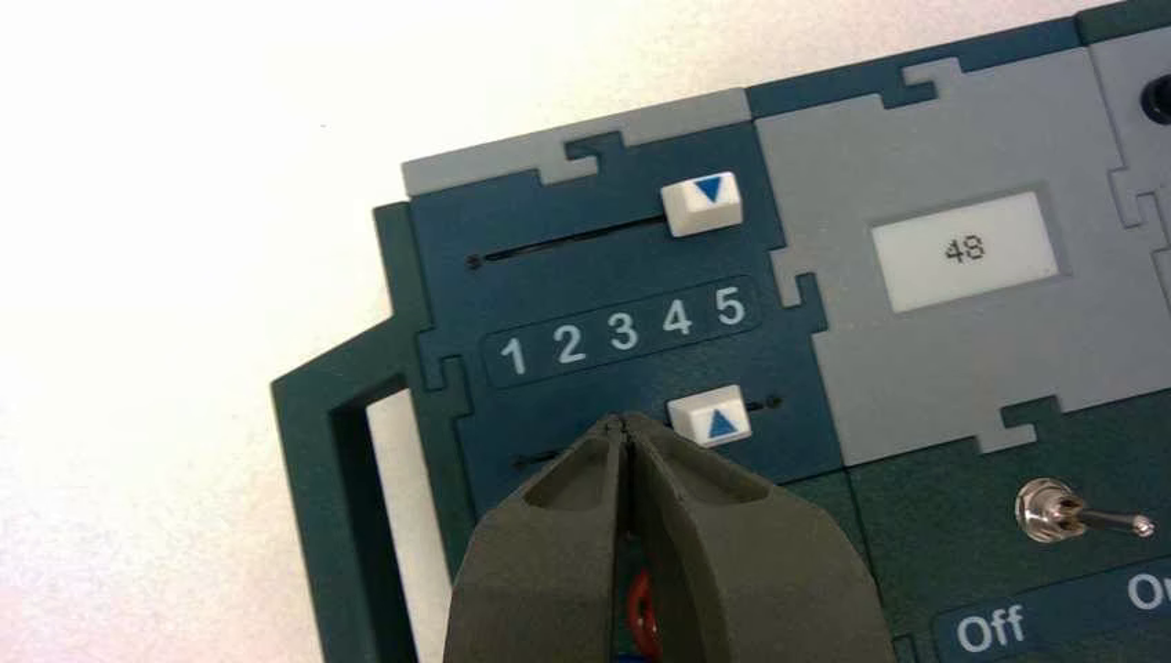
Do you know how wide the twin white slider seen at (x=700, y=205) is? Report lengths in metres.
0.019 m
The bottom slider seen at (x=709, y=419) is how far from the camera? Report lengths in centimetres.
14.7 cm
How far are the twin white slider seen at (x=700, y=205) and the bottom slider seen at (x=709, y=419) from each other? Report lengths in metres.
0.054 m
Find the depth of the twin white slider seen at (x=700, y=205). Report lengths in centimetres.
15.1 cm
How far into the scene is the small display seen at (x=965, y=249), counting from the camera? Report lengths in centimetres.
16.6 cm
